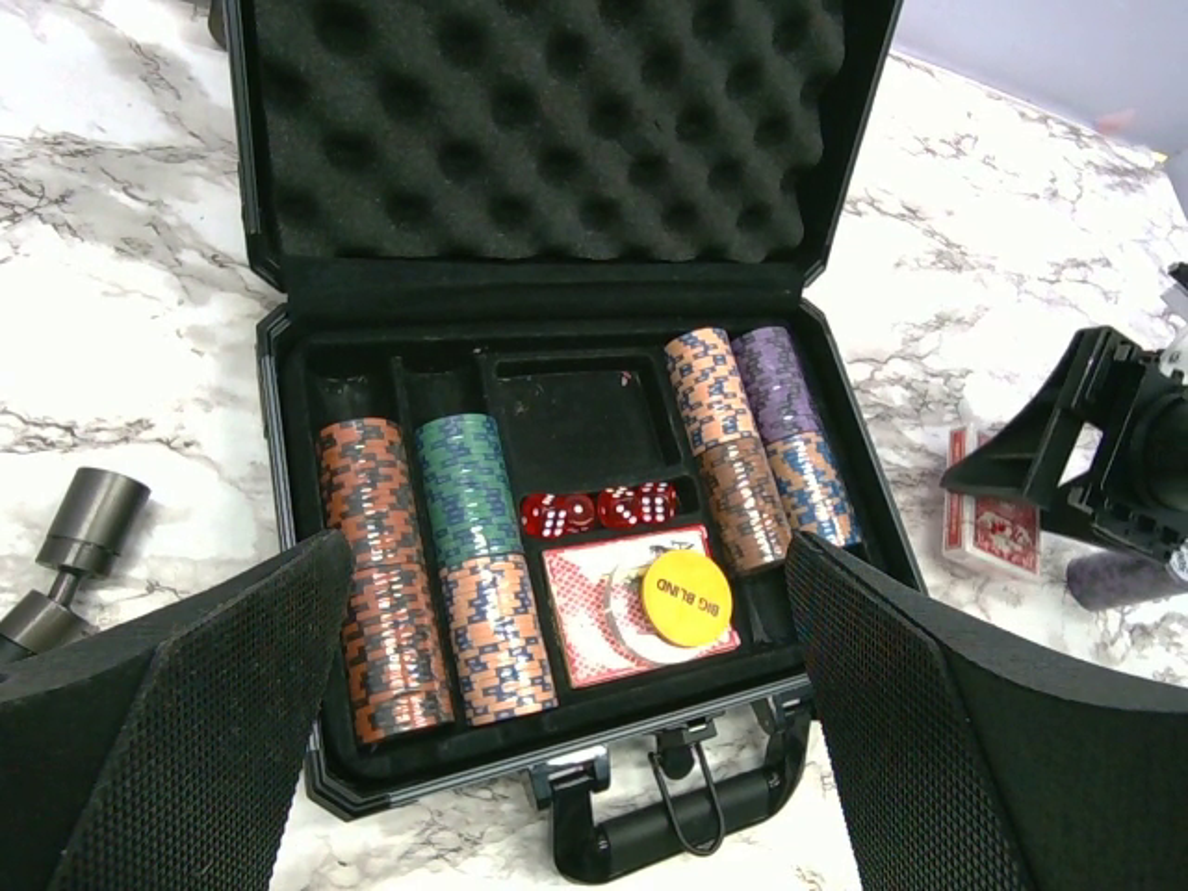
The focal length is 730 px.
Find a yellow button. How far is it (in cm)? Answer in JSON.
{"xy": [687, 589], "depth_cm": 35.4}
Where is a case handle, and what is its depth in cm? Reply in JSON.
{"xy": [591, 854], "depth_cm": 31.2}
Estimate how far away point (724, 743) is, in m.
0.374
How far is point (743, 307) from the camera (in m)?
0.428
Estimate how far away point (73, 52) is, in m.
0.381
